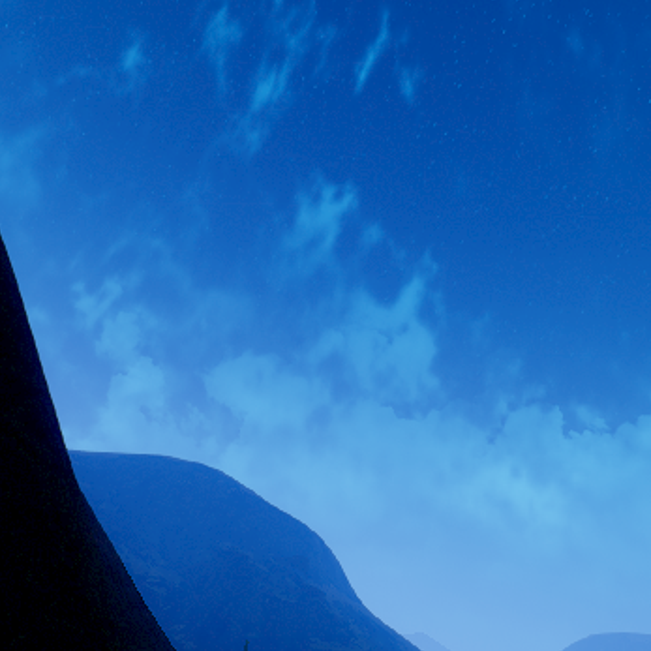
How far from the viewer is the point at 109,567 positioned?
1875 centimetres

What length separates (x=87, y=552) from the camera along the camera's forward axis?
9.01 metres

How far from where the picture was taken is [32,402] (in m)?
8.71

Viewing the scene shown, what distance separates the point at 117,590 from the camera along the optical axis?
18.3 meters
